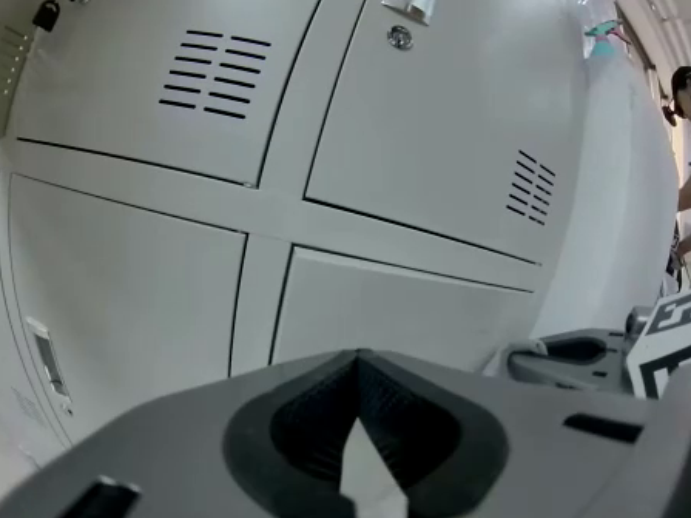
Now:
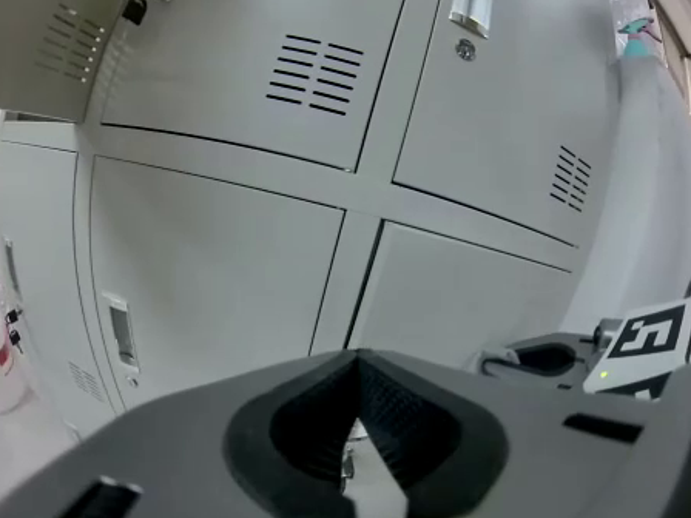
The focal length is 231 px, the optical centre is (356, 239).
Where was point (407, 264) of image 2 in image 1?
[320, 298]
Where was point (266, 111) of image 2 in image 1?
[159, 119]
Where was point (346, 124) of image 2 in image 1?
[245, 129]
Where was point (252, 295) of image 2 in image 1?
[159, 327]
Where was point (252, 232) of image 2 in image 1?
[150, 258]
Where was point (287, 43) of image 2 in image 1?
[187, 40]
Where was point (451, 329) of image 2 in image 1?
hidden
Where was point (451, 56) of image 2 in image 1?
[381, 45]
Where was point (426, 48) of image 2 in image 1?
[350, 36]
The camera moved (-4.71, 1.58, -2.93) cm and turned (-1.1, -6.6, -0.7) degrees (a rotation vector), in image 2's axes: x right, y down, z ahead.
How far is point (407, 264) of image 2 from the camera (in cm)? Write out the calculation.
Match in image 1: (320, 298)
Lens distortion: small
Corrected for the turn = (320, 298) rotated by (1.1, 6.6, 0.7) degrees = (346, 292)
Parallax in x = 346 - 407 = -61 px
Pixels from centre = 346 - 356 = -10 px
Depth = (focal length * move right - pixels from centre * move ahead) / parallax = (231 * (-4.71) - (-10) * (-2.93)) / (-61) = (-1088.01 - 29.3) / (-61) = -1117.31 / (-61) = 18.3 cm
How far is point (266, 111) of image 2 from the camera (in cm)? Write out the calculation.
Match in image 1: (159, 119)
Lens distortion: too large to triangulate
Estimated depth: about 16.2 cm
